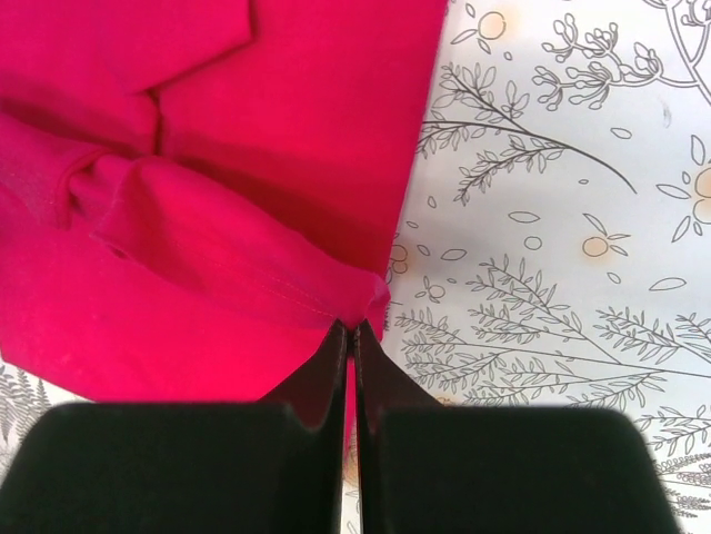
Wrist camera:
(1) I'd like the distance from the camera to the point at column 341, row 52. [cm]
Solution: Roughly 16.5 centimeters.
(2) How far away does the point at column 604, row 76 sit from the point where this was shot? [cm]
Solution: Roughly 14.7 centimeters.
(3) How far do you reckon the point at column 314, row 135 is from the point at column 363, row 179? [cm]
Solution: Roughly 2.7 centimeters.
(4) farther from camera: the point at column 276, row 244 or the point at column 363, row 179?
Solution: The point at column 363, row 179.
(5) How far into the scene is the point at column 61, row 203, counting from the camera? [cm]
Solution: Roughly 19.1 centimeters.
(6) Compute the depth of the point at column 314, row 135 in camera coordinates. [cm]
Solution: Roughly 17.9 centimeters.
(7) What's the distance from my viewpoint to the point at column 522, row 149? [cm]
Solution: Roughly 16.3 centimeters.
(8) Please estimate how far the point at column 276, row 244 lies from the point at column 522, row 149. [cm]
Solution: Roughly 9.8 centimeters.
